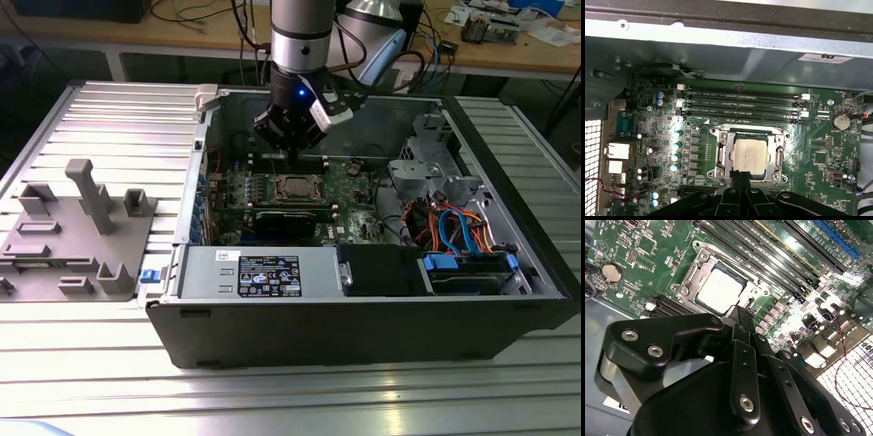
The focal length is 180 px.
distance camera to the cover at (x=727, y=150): 21.7cm
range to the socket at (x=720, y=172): 22.0cm
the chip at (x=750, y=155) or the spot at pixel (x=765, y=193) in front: The spot at pixel (x=765, y=193)
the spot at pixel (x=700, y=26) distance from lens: 7.5cm
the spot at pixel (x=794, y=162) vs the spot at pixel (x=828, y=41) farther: The spot at pixel (x=794, y=162)
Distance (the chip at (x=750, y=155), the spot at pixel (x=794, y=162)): 6.0cm
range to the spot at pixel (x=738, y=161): 21.7cm
